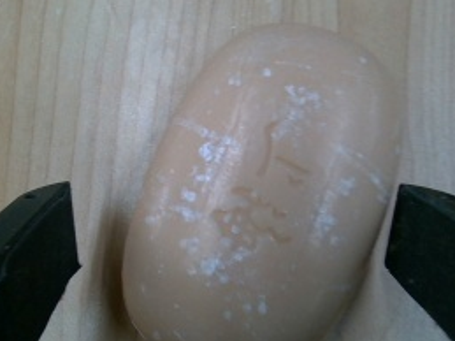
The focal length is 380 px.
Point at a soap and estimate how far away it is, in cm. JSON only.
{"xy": [253, 227], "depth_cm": 8.5}
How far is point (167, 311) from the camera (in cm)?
8.7
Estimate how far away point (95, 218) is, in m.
0.117
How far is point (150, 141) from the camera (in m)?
0.118
